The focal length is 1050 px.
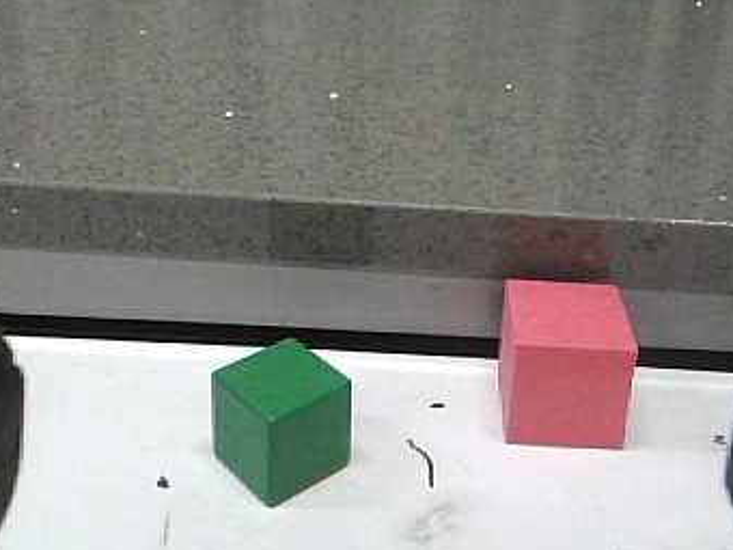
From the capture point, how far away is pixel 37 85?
69.2 centimetres

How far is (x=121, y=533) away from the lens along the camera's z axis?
1.612 ft

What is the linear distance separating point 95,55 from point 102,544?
383mm

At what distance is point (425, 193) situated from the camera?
57.8 cm

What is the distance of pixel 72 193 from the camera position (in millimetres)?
571

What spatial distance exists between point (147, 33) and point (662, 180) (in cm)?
40.7

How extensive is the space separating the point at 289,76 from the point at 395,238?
8.00 inches

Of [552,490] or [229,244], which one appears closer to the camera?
[552,490]

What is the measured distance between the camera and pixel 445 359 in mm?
609

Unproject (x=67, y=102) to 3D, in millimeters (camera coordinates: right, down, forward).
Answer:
(-189, -109, 668)

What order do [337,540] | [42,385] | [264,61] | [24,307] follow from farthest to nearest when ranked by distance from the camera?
[264,61], [24,307], [42,385], [337,540]

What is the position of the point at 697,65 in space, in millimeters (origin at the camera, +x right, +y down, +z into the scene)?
(251, -157, 782)

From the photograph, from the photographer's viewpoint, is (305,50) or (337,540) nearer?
(337,540)

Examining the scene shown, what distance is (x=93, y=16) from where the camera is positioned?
0.822m

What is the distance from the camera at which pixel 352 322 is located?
2.005 feet

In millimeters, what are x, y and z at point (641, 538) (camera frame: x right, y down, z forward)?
(125, 118, 499)

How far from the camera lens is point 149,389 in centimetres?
57.8

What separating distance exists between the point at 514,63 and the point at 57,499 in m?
0.444

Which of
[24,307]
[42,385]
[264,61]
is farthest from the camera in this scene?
[264,61]

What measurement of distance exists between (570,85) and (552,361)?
280mm

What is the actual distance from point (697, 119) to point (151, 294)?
0.366 metres

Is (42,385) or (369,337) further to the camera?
(369,337)

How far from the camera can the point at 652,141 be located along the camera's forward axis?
2.137ft
